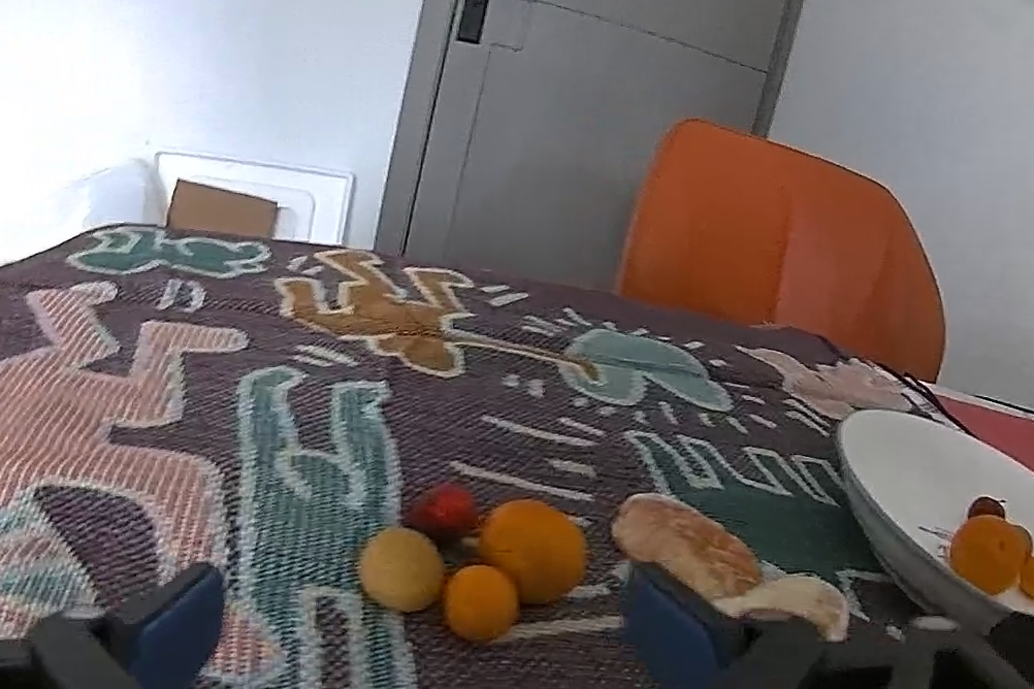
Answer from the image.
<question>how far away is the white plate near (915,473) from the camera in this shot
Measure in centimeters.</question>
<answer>Its depth is about 38.1 cm.</answer>
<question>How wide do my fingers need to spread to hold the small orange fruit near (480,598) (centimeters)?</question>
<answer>roughly 2.4 cm</answer>
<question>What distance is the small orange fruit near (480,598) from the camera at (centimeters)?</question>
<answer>I'd say 23.1 cm.</answer>
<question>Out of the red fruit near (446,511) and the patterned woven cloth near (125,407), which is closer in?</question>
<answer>It looks like the red fruit is nearer.</answer>
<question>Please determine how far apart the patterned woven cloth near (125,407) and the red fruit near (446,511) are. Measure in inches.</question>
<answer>Roughly 5.7 in.</answer>
